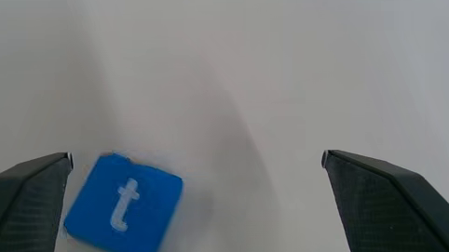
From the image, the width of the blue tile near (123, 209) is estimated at 3 cm.
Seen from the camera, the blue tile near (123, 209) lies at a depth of 12 cm.
